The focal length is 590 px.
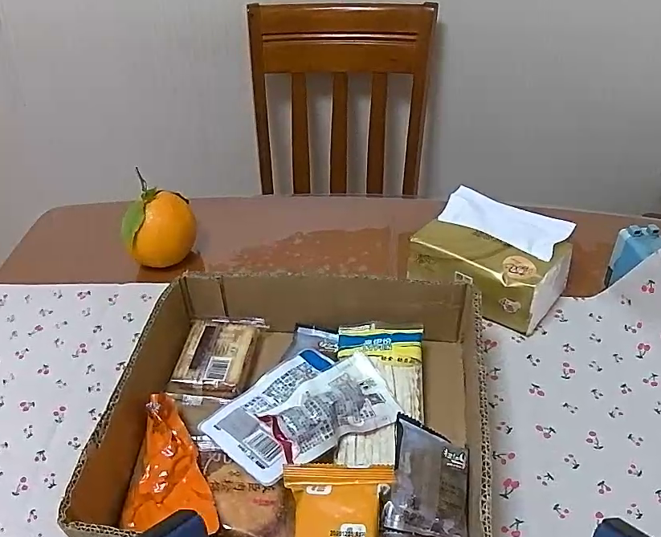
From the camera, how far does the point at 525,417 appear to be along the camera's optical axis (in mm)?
445

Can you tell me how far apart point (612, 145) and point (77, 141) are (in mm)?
1307

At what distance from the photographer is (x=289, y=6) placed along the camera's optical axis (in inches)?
45.31

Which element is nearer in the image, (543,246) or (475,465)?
(475,465)

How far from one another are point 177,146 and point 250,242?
0.854m

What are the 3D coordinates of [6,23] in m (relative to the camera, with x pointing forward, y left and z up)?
(1.240, 0.807, 0.639)

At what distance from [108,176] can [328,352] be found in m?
1.204

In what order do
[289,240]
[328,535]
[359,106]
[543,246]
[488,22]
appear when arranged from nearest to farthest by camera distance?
[328,535] < [543,246] < [289,240] < [488,22] < [359,106]

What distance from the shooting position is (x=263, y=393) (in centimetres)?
43.1

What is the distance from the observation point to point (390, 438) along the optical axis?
39.9cm

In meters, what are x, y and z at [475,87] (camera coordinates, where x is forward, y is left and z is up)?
(1.260, -0.308, 0.409)

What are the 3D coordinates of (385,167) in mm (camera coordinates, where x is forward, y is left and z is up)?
(1346, -121, 231)

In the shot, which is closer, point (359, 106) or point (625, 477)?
point (625, 477)

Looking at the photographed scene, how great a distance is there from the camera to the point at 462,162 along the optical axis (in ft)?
4.489

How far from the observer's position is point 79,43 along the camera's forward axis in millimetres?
1273

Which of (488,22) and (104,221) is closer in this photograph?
(104,221)

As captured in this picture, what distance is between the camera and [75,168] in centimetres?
147.5

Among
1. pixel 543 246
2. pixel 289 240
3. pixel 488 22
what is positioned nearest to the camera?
pixel 543 246

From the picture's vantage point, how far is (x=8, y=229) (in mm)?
1614

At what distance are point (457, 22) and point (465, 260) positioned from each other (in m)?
0.852

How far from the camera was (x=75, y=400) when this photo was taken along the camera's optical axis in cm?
48.2

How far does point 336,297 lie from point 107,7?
1098 mm

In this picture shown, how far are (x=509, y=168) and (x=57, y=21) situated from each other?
113.7 cm
